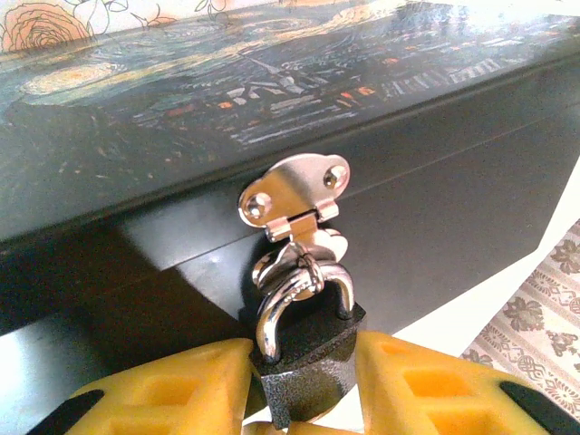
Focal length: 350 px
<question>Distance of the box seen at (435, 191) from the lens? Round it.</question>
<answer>Roughly 9 cm</answer>
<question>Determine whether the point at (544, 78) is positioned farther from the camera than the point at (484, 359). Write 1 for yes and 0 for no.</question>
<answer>0</answer>
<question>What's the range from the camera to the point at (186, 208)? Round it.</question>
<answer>Roughly 6 cm</answer>
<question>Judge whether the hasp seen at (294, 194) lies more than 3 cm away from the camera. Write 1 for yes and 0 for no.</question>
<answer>1</answer>
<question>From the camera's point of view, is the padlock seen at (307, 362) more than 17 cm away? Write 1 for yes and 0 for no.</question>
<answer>0</answer>
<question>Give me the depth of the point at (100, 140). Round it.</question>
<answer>Roughly 8 cm</answer>
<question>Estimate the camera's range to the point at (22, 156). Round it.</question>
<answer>Roughly 7 cm</answer>
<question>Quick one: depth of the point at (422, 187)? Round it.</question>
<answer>Roughly 9 cm</answer>
